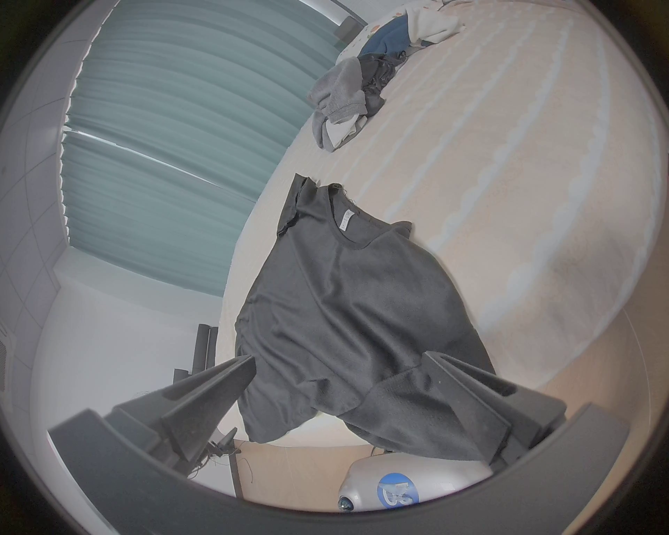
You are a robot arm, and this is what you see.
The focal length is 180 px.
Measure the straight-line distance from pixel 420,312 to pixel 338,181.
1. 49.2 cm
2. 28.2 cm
2
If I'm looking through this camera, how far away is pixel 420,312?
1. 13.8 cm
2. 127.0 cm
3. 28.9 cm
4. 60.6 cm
1
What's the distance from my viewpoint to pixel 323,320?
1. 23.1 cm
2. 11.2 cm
1
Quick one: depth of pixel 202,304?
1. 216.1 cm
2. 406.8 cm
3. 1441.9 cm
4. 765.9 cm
1
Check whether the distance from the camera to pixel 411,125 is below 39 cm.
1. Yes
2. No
1
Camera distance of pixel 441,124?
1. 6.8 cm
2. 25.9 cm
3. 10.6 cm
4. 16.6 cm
4
